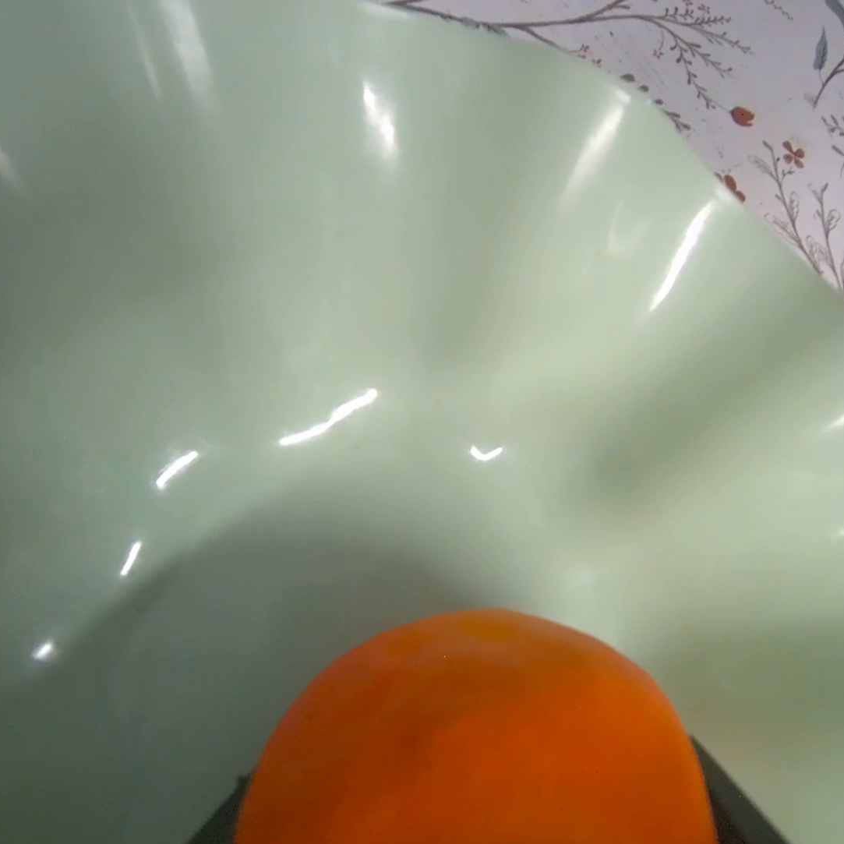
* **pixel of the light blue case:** light blue case not visible
